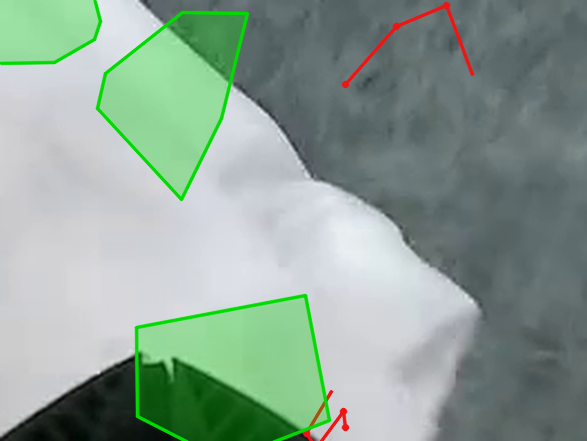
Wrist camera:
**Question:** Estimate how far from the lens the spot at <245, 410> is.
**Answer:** Around 121 millimeters.

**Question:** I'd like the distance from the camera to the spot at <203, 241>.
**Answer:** Around 189 millimeters.

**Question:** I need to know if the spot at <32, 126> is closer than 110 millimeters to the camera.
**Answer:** No.

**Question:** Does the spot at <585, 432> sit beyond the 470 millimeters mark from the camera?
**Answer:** No.

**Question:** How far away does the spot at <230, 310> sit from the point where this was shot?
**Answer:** Around 191 millimeters.

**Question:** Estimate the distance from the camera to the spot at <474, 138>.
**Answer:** Around 197 millimeters.

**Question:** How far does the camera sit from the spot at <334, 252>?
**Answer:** Around 194 millimeters.

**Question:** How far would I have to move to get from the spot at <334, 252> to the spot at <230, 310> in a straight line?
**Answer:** Around 23 millimeters.

